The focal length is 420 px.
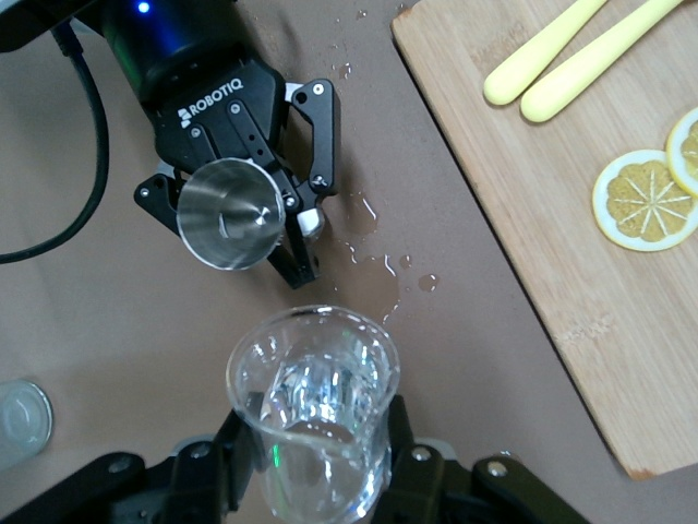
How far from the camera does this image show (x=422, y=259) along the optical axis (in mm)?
295

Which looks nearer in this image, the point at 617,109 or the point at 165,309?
the point at 617,109

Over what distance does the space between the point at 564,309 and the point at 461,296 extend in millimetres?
64

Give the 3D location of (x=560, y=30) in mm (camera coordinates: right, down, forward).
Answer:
(125, -140, 250)

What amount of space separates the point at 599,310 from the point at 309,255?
17.8 cm

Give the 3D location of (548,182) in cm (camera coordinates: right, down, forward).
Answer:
(12.1, -5.0, 25.8)

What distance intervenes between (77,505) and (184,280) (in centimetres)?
26.3

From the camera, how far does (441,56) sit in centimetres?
27.4

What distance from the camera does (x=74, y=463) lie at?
37.1 cm

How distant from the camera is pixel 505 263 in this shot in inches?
11.07

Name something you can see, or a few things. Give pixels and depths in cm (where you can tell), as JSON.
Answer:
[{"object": "clear glass", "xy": [311, 409]}, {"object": "steel cup", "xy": [230, 212], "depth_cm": 17.7}]

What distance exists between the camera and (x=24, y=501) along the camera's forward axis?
1.264 ft

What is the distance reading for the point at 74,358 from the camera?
0.371 m

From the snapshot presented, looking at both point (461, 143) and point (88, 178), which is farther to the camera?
point (88, 178)

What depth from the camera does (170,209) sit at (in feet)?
0.666

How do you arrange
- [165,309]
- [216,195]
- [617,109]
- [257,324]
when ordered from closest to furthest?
[216,195] → [617,109] → [257,324] → [165,309]

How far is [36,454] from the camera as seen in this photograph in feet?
1.251

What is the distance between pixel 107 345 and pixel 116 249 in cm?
8.4
